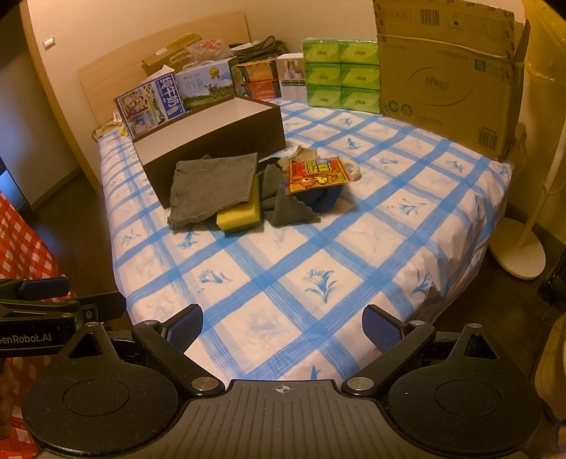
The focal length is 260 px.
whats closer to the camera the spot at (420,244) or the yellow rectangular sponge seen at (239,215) the spot at (420,244)
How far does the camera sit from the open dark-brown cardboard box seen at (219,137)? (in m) 0.528 metres
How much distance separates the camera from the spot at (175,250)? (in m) 0.453 metres
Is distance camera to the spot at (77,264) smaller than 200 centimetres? yes
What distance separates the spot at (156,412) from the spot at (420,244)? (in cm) 40.7 centimetres
